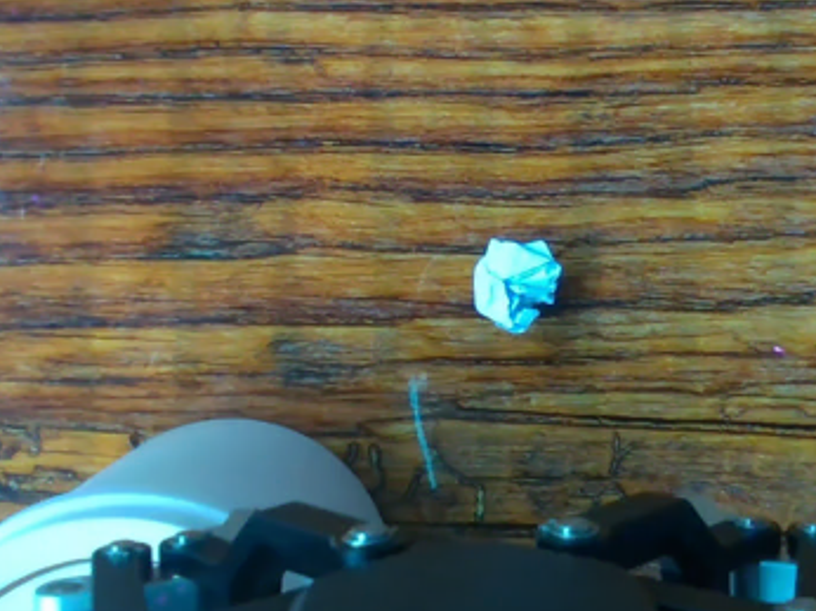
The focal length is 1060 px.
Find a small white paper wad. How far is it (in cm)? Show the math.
Pixel: (517, 270)
Endpoints: (496, 321), (536, 241)
Span in pixels = sqrt((536 - 496)^2 + (321 - 241)^2) = 89 px
True span ≈ 3.4 cm
Depth = focal length * true span / span in pixels = 1060 * 3.4 / 89 = 40.5 cm
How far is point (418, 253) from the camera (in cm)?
42.3
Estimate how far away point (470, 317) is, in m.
0.423
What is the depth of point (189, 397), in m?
0.421
